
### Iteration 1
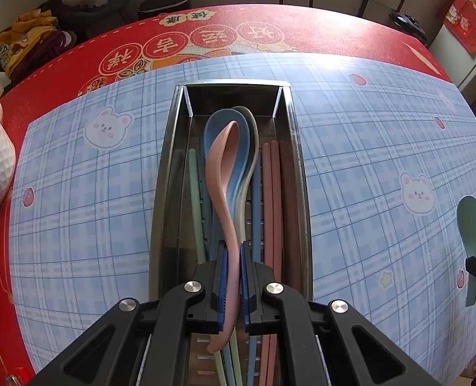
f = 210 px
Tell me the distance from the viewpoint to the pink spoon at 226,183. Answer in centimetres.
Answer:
13.3
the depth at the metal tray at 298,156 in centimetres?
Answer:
13.9

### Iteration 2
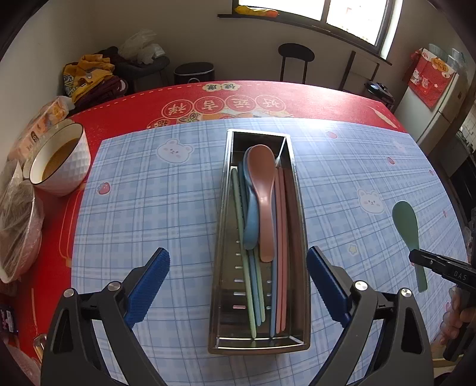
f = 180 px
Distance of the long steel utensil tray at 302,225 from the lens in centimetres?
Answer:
19.2
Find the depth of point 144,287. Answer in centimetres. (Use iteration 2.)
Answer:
6.9
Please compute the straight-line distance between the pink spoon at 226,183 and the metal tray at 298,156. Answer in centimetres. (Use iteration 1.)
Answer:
5.3
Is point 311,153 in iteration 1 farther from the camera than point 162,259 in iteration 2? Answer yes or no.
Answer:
Yes
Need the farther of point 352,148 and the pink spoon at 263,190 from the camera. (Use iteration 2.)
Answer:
point 352,148
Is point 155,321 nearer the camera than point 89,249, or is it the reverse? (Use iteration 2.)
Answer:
point 155,321
